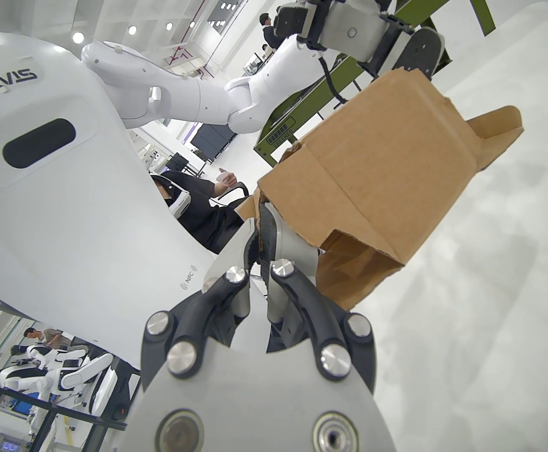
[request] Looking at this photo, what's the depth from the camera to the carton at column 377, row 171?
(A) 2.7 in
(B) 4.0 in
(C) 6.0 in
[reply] B
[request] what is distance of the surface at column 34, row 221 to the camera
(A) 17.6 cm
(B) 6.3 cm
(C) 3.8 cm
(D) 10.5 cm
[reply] A
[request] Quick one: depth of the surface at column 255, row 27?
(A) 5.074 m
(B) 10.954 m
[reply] A
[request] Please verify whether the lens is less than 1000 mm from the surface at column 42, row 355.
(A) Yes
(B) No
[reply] B
